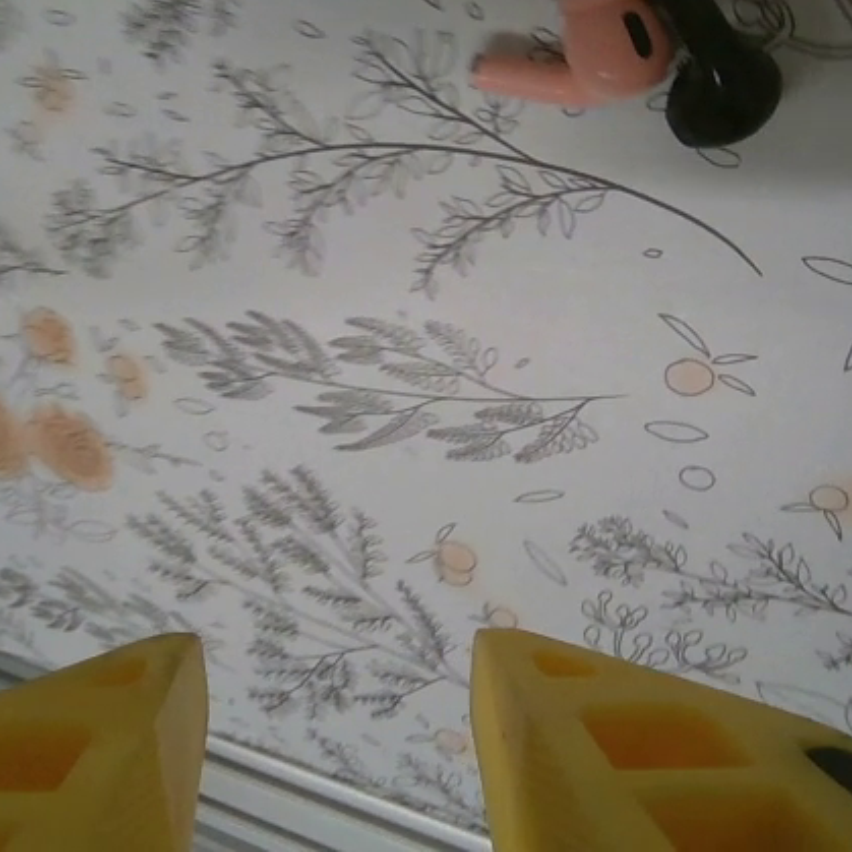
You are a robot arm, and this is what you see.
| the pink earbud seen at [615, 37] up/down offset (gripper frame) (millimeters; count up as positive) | 66 |
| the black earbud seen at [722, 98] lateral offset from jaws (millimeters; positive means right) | 58 |
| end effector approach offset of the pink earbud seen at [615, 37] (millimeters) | 59 |
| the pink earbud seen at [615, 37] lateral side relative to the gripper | right |
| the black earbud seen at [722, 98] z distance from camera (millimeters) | 118 |
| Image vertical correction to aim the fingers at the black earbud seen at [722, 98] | up |
